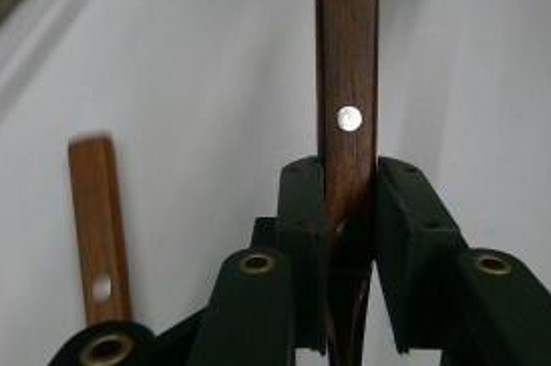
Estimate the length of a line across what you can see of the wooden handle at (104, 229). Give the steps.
Real size ≈ 1.4 cm
Edge pixels: (76, 233), (120, 228)
Size in pixels = √((120 - 76)² + (233 - 228)²) = 44 px
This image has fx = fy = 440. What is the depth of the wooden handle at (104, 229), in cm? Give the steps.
Distance = focal length × real size / size in pixels = 440 × 1.4 / 44 = 14.0 cm
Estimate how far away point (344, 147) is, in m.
0.09
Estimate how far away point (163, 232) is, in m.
0.16
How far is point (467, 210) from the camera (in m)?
0.17
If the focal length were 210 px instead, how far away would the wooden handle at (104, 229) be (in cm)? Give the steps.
Distance = focal length × real size / size in pixels = 210 × 1.4 / 44 = 6.7 cm
